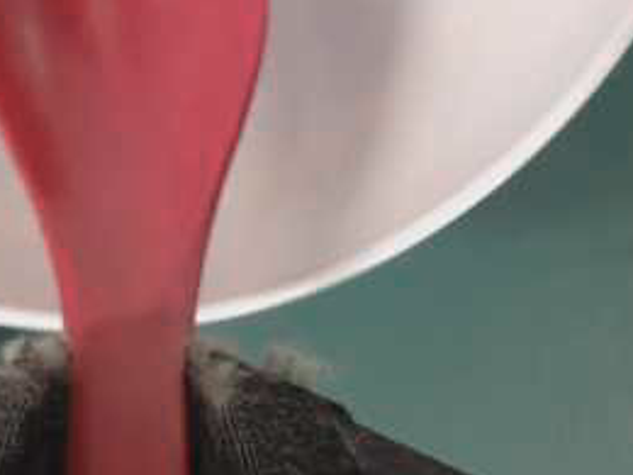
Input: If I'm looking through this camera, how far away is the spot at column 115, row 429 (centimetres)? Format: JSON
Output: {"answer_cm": 15.6}
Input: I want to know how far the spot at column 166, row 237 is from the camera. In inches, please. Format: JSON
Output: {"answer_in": 6.6}
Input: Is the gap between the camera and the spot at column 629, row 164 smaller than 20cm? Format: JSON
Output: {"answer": false}
